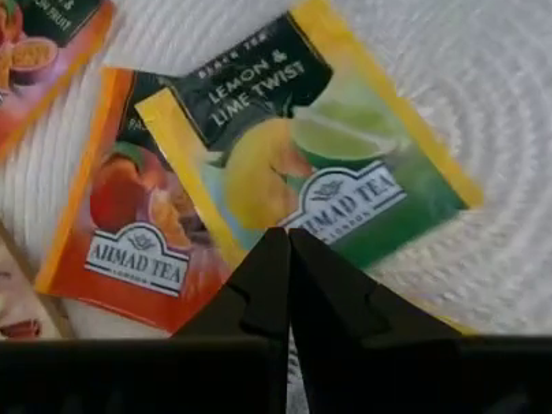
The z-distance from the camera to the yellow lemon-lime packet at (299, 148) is 12.1 cm.
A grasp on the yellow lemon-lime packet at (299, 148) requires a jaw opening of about 6.3 cm.
